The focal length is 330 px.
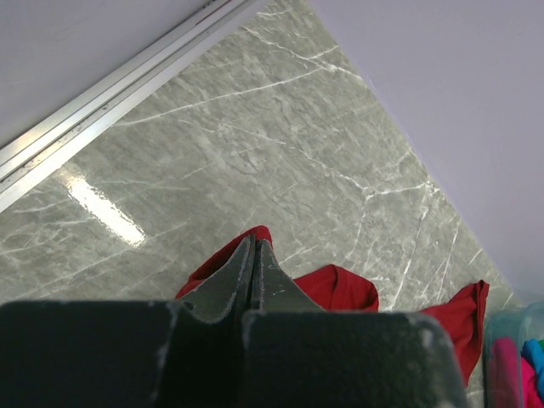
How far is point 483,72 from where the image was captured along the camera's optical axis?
466 millimetres

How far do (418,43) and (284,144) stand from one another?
251 millimetres

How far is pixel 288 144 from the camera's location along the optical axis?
473mm

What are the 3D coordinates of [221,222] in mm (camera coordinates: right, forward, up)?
(-60, 408, -20)

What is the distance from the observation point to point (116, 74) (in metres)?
0.369

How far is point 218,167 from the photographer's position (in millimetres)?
415

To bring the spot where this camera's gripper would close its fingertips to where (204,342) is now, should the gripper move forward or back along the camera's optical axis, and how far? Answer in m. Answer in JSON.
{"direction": "back", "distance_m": 0.103}

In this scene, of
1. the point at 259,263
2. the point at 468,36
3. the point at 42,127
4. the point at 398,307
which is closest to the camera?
the point at 259,263

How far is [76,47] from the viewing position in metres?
0.284

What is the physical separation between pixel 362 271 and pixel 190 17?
1.421 ft

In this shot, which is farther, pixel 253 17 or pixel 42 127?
pixel 253 17

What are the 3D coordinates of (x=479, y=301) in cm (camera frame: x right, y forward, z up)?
(40.8, 64.2, -18.5)

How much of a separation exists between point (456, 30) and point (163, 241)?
1.546 ft

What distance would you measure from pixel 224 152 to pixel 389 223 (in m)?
0.309

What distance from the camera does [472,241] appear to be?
68.0cm

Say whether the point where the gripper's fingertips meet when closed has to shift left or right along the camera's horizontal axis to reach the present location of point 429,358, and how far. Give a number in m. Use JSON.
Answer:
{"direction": "right", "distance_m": 0.021}

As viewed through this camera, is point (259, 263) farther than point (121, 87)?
No

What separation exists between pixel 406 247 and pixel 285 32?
1.320 feet

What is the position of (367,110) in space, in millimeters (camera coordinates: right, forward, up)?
(165, 565, 164)

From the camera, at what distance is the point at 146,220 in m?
0.364

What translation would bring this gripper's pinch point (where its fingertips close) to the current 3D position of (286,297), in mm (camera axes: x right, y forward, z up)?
(10, -68, -5)

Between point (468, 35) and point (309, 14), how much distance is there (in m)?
0.232

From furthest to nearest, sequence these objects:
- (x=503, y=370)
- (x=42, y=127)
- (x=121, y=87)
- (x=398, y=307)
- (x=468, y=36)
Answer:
1. (x=503, y=370)
2. (x=398, y=307)
3. (x=468, y=36)
4. (x=121, y=87)
5. (x=42, y=127)

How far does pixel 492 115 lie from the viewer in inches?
19.63

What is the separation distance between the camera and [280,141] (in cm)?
46.6

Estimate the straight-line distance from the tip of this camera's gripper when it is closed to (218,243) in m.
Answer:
0.261

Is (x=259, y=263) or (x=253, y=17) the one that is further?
(x=253, y=17)
